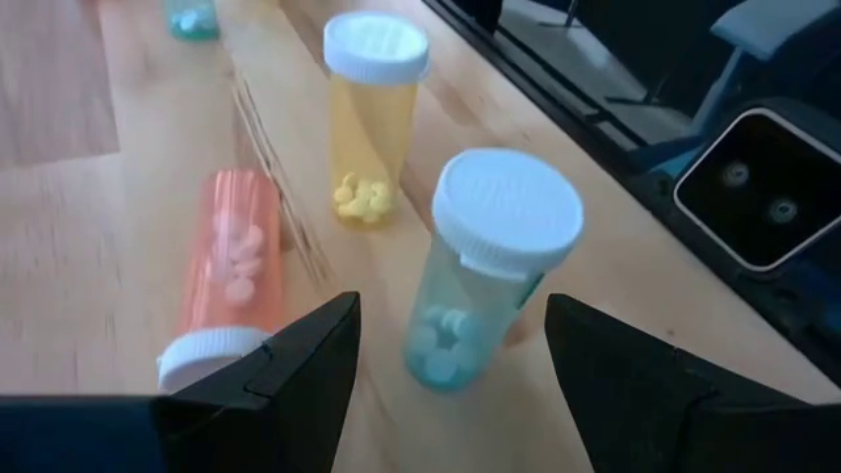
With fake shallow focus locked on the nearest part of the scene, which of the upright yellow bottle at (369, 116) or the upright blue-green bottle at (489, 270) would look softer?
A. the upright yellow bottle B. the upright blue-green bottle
A. the upright yellow bottle
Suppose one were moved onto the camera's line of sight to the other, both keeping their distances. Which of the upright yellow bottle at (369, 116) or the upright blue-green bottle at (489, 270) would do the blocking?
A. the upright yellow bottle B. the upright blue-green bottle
B. the upright blue-green bottle
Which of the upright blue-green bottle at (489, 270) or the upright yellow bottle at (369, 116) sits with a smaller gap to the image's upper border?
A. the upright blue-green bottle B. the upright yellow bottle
B. the upright yellow bottle
